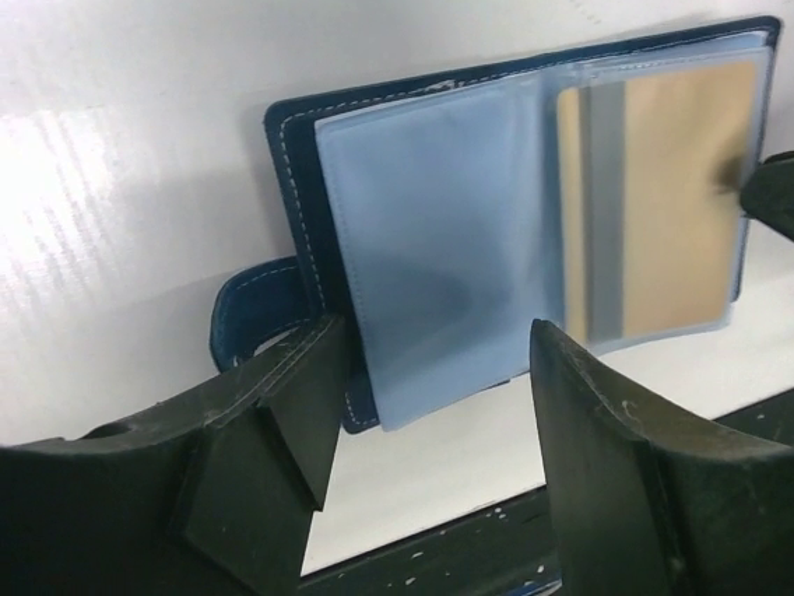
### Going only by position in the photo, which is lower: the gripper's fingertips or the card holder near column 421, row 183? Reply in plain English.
The gripper's fingertips are lower in the photo.

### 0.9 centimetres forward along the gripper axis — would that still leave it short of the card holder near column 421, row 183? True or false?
True

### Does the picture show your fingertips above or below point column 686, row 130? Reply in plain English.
In the picture, the fingertips are below point column 686, row 130.

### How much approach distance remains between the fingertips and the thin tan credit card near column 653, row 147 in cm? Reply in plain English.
4.9 centimetres ahead.

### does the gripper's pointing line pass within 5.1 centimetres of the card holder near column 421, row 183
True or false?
True

